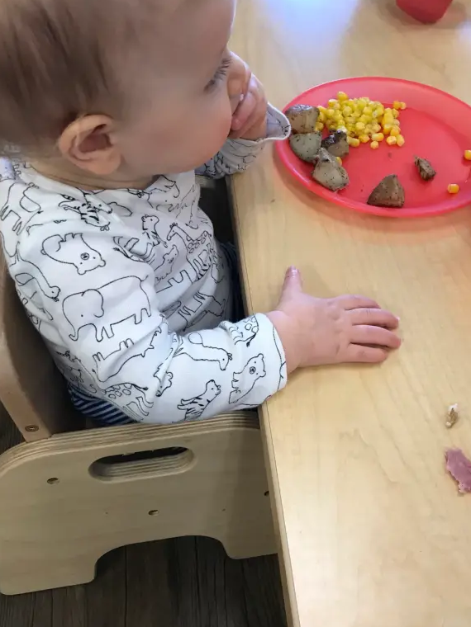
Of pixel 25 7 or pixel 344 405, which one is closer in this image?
pixel 25 7

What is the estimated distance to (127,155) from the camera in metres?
0.56

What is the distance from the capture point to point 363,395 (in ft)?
1.78

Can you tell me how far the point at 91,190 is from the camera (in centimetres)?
59

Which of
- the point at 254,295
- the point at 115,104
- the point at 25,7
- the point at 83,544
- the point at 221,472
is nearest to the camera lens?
the point at 25,7

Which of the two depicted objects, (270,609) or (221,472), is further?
(270,609)

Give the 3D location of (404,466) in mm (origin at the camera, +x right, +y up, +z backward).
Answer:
(128, -116, -497)

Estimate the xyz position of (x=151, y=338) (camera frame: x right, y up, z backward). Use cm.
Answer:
(-7, -2, -57)

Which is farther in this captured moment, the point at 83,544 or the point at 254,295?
the point at 83,544

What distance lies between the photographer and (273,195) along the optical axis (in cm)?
70

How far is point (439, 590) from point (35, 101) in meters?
0.44

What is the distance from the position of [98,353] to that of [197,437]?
0.19 metres

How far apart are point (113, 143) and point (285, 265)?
20 cm

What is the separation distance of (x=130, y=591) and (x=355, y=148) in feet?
2.58

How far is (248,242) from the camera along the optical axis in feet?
2.16

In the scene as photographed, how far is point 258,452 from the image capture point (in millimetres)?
735

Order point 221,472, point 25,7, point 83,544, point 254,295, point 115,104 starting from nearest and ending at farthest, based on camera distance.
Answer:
1. point 25,7
2. point 115,104
3. point 254,295
4. point 221,472
5. point 83,544

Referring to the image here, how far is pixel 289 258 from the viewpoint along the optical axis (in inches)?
25.4

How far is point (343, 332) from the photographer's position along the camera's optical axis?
1.80ft

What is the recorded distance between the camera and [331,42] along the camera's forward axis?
0.89 metres

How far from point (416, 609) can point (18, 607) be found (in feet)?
2.74

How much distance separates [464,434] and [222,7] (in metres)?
0.38

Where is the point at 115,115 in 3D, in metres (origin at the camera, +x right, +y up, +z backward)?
(-0.09, 0.15, -0.51)
